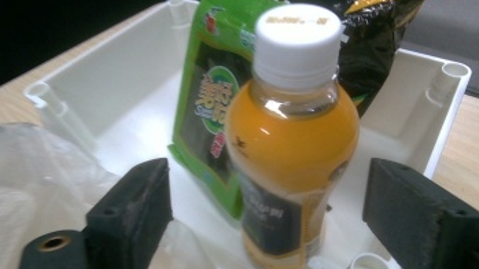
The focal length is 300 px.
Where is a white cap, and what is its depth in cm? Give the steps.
Location: (299, 29)
Endpoints: (256, 43), (338, 50)
Apparent span = √((338 − 256)² + (50 − 43)²) = 82 px
Real span ≈ 2.8 cm
Distance = focal length × real span ÷ apparent span = 300 × 2.8 ÷ 82 = 10.2 cm
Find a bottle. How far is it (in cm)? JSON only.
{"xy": [291, 126], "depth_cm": 11.2}
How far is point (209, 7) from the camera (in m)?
0.215
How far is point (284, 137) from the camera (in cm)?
11.2
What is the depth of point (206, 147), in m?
0.238
